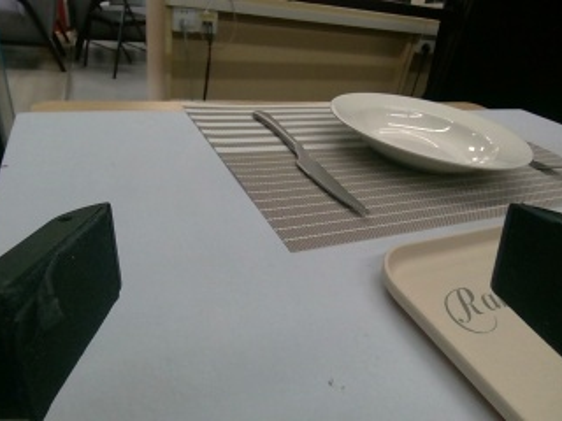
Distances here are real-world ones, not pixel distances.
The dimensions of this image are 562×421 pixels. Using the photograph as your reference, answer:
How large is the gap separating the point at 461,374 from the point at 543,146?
1.587ft

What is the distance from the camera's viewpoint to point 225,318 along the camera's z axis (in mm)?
194

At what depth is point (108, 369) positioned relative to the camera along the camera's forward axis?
6.27 inches

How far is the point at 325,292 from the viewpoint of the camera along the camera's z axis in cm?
22.4

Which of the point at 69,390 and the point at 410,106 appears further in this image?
the point at 410,106

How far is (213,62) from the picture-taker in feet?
5.004

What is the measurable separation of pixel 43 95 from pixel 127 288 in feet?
8.598

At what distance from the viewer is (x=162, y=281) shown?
0.207m

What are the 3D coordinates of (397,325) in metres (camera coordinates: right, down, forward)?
(0.063, 0.063, 0.210)

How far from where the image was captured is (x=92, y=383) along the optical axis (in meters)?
0.153

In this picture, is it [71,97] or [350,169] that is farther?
[71,97]

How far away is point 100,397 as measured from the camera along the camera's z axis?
0.149 meters

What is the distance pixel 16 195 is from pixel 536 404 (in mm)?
322

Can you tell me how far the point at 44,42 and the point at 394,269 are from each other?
327.6 cm

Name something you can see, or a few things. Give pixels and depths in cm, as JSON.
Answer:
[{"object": "knife", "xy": [311, 164], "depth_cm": 36.4}]

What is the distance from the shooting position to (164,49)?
1473 millimetres

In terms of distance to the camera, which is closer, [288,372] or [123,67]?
[288,372]

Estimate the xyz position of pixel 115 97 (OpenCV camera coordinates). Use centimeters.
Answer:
(-109.5, -74.7, 245.9)
